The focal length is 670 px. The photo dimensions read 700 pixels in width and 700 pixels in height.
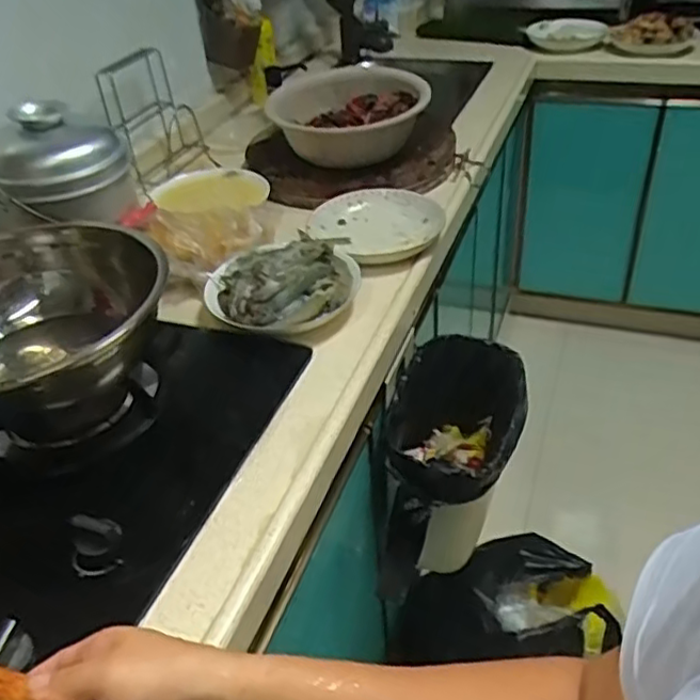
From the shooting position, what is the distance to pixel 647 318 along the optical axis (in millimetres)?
2028

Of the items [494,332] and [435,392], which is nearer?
[435,392]

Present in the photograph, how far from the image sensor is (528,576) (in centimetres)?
120.7

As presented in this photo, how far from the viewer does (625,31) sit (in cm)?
162.3

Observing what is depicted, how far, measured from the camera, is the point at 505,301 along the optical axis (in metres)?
2.133

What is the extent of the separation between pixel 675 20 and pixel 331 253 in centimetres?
124.8

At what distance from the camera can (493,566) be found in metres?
1.222

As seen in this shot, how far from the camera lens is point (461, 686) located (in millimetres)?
348

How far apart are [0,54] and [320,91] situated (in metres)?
0.520

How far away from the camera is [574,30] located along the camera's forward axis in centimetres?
171.8

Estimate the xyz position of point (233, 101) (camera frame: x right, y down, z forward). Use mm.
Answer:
(-256, -544, 1476)

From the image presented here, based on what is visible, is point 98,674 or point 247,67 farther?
point 247,67

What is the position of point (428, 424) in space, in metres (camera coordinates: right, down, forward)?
(0.126, 0.119, 1.082)

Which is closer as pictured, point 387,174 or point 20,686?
point 20,686

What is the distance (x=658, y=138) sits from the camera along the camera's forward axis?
185.0 centimetres

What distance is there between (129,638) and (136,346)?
1.407 ft

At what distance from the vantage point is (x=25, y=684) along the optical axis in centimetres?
34.0

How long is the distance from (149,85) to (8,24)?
9.61 inches

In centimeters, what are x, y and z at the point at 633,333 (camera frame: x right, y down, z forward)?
(89.1, -5.2, 211.8)

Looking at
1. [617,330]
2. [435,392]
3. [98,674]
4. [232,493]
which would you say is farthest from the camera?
[617,330]

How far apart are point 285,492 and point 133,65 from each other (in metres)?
0.909

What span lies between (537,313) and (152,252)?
1629 millimetres

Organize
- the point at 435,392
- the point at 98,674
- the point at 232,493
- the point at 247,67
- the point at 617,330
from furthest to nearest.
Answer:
1. the point at 617,330
2. the point at 247,67
3. the point at 435,392
4. the point at 232,493
5. the point at 98,674
